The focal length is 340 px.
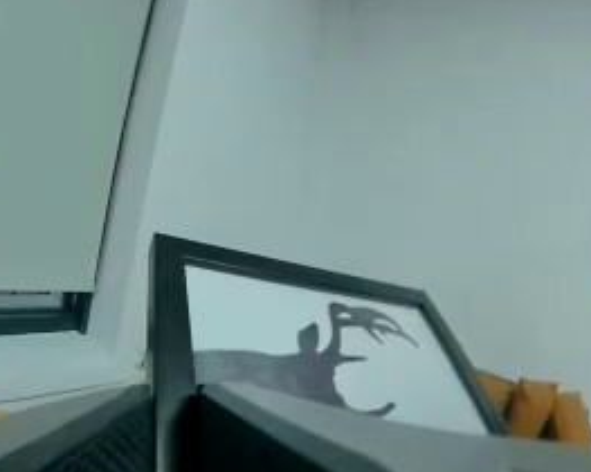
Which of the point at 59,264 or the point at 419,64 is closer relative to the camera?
the point at 59,264

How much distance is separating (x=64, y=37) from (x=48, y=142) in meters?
0.39

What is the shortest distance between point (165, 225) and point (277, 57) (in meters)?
1.01

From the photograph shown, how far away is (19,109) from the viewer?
2.574 ft

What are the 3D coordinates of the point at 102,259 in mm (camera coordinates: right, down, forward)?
(-760, 109, 1206)

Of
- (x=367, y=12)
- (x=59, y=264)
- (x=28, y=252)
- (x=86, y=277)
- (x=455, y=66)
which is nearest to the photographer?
(x=28, y=252)

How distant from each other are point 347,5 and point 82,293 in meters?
2.12

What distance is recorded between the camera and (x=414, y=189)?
1.72 metres

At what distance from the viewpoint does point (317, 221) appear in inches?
76.39

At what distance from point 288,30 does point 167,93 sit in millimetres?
880

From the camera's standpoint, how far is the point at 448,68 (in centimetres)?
163.6

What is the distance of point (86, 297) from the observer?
1.24 m

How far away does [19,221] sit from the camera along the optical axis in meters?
0.88

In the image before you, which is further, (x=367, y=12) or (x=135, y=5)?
(x=367, y=12)

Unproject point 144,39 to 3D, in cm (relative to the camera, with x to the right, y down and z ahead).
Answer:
(-55.1, -80.1, 113.0)

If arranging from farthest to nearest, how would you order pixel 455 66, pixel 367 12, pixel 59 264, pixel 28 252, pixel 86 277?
pixel 367 12, pixel 455 66, pixel 86 277, pixel 59 264, pixel 28 252

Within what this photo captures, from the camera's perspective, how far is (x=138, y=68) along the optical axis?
1139 millimetres

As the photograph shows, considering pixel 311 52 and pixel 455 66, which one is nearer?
pixel 455 66

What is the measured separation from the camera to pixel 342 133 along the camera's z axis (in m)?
1.89

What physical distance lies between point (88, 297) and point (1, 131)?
791 mm

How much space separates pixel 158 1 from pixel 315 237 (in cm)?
141.6

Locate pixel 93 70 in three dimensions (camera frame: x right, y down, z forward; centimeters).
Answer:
(-68.9, -60.9, 97.7)

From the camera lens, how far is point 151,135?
1.10 metres
